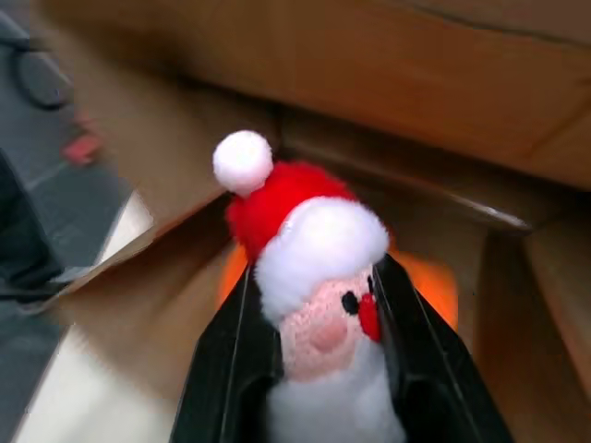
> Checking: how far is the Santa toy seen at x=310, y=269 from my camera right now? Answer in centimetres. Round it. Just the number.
7
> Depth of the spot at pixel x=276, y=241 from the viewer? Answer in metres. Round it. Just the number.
0.08
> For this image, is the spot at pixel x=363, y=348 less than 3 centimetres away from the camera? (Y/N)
N.
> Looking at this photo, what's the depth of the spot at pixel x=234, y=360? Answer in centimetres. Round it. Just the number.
6
